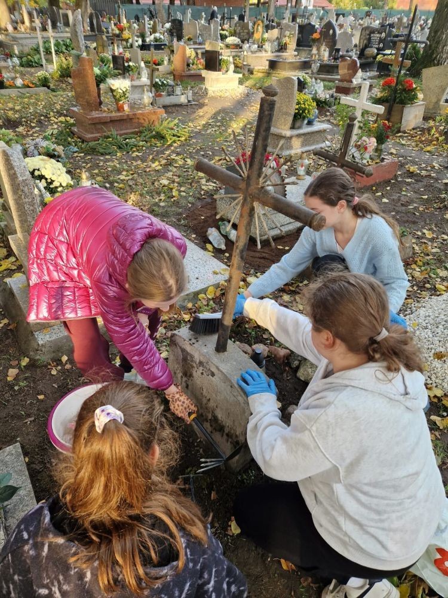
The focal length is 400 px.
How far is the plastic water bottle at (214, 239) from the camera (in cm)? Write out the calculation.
Edge pixels: (208, 228), (225, 250)
Physical size parallel to the image plane ≈ 30.5 cm
Size in pixels = sqrt((225 - 208)^2 + (250 - 228)^2) = 28 px
Depth = focal length * physical size / size in pixels = 400 * 30.5 / 28 = 435.7 cm
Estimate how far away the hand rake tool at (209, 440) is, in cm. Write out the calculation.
Edge pixels: (195, 413), (195, 473)
Physical size parallel to the image plane ≈ 31.9 cm
Size in pixels = 473 - 413 = 60 px
Depth = focal length * physical size / size in pixels = 400 * 31.9 / 60 = 212.7 cm
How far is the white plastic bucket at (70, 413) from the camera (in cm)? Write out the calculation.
Edge pixels: (95, 383), (60, 452)
Physical size parallel to the image plane ≈ 37.4 cm
Size in pixels = sqrt((95 - 60)^2 + (452 - 383)^2) = 77 px
Depth = focal length * physical size / size in pixels = 400 * 37.4 / 77 = 194.3 cm
